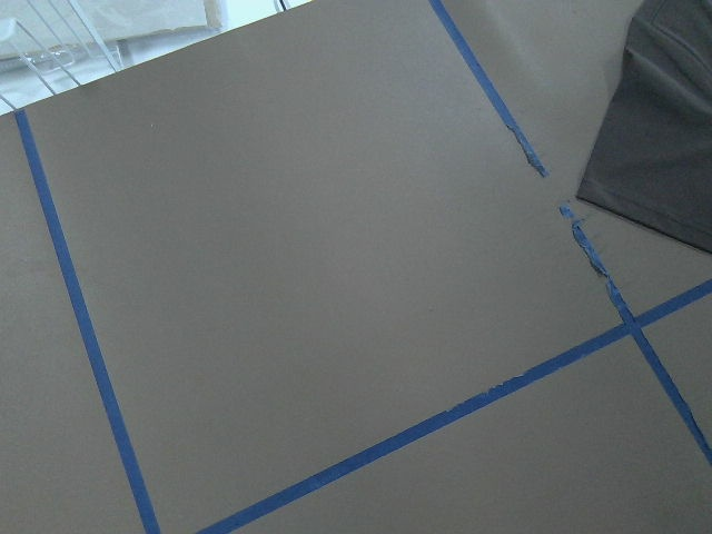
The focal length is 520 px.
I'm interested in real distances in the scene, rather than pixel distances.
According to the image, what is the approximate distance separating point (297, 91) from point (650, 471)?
0.433 m

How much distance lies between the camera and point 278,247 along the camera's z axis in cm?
44.0

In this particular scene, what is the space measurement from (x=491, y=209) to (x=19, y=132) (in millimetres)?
428

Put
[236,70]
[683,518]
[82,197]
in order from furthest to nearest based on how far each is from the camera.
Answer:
[236,70], [82,197], [683,518]

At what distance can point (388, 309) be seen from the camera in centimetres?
42.6

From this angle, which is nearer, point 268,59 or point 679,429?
point 679,429

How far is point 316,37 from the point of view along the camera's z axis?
1.627ft

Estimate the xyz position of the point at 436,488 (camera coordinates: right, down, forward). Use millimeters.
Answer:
(60, 165, 390)

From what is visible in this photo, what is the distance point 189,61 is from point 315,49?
0.390ft

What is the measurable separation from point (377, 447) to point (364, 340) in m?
0.083

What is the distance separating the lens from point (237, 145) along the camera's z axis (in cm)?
46.5

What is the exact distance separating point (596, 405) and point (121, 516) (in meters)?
0.372

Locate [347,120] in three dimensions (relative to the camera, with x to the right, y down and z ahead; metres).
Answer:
(-0.008, -0.136, 0.473)

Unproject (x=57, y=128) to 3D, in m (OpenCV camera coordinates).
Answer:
(-0.271, -0.128, 0.467)

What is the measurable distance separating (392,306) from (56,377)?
10.77 inches

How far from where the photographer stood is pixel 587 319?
42.5cm

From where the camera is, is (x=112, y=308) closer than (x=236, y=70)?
Yes

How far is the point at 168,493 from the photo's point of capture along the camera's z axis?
0.388m

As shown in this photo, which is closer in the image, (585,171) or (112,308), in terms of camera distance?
(112,308)

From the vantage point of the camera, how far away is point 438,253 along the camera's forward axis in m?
0.440

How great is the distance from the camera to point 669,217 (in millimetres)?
451

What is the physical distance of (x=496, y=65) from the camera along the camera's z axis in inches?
19.28

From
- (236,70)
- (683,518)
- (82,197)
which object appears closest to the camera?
(683,518)
